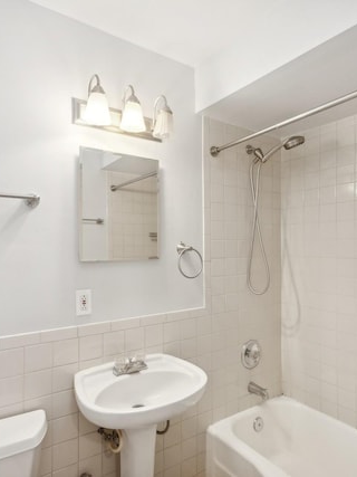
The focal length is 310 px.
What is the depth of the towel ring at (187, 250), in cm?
181.0
